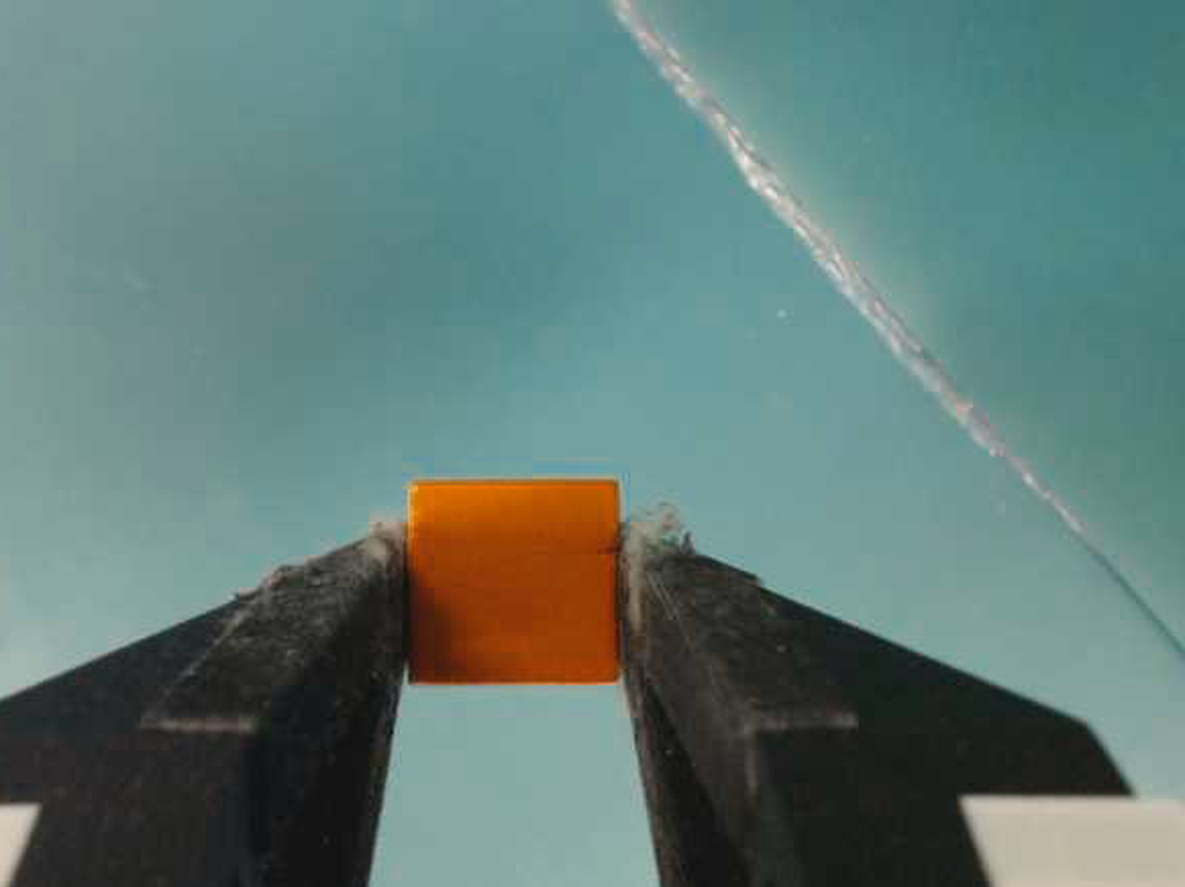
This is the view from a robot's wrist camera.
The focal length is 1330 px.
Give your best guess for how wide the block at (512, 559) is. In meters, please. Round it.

Best guess: 0.02 m.

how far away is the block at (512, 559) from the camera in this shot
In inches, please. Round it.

It's 5 in away.

